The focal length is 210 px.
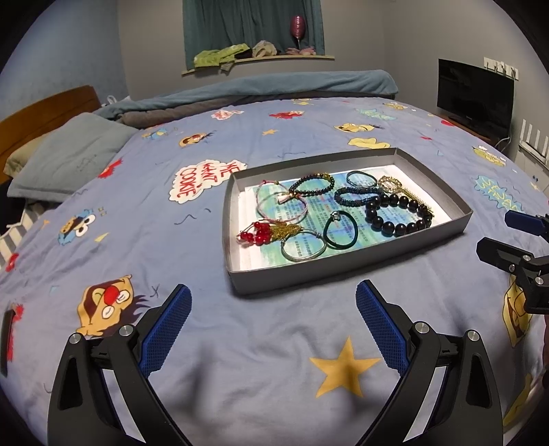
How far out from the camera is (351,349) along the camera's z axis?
0.439 ft

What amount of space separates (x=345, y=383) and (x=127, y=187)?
1.686 feet

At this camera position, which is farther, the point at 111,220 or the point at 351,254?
the point at 111,220

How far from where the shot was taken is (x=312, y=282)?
0.186 m

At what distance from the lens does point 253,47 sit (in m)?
1.702

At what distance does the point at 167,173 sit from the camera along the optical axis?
1.380 ft

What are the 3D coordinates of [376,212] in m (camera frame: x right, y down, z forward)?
(0.121, -0.017, 0.232)

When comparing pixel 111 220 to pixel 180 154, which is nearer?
pixel 111 220

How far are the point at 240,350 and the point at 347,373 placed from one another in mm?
86

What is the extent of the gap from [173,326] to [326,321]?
0.391 ft

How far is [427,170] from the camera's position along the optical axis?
251 mm

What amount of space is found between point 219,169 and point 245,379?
1.184 ft

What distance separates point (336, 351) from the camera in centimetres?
13.5

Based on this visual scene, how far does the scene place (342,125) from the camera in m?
0.548

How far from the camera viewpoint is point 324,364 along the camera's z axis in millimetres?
129

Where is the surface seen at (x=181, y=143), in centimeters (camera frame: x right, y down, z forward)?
(-29.3, -26.0, 58.2)

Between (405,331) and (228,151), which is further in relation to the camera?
(228,151)

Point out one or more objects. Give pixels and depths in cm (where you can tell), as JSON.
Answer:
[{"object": "black bead bracelet", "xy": [397, 213]}, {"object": "blue cartoon-print cover", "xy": [171, 261], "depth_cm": 22.8}, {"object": "red bead charm", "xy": [253, 235], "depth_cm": 23.9}, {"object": "television", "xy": [475, 92]}, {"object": "dark green band", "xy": [341, 229]}, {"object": "shallow grey tray", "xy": [346, 266], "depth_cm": 17.9}]
